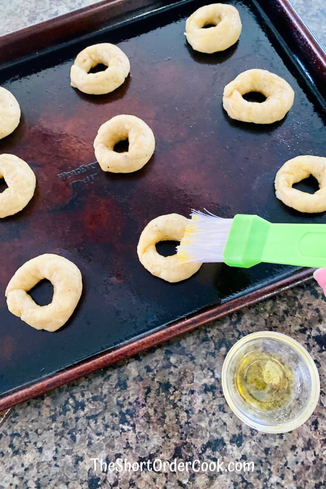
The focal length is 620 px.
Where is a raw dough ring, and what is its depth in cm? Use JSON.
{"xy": [61, 291], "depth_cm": 46.8}
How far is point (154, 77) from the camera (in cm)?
55.4
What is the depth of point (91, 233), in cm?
50.3
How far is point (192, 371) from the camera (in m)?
0.458
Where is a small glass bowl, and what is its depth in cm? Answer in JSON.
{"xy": [298, 388], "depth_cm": 44.2}
